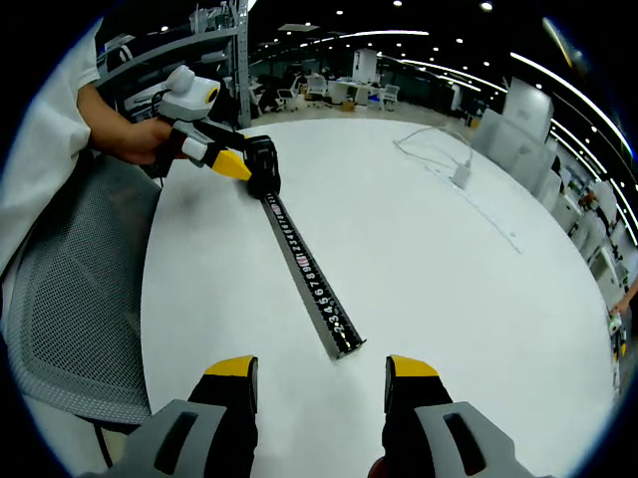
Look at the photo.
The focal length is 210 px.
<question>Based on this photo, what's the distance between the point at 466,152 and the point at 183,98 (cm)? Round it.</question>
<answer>The actual distance between the point at 466,152 and the point at 183,98 is close to 86 cm.</answer>
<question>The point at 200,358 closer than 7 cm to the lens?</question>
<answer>no</answer>
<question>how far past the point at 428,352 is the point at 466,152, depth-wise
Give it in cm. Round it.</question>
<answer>The front-to-back separation from the point at 428,352 back to the point at 466,152 is 43 cm.</answer>
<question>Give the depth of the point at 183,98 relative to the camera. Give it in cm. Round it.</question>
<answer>The estimated depth of the point at 183,98 from the camera is 16 cm.</answer>
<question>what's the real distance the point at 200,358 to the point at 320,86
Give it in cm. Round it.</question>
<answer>The point at 200,358 and the point at 320,86 sit about 475 cm from each other.</answer>
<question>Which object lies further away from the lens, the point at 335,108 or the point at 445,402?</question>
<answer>Between the point at 335,108 and the point at 445,402, the object deeper in the scene is the point at 335,108.</answer>
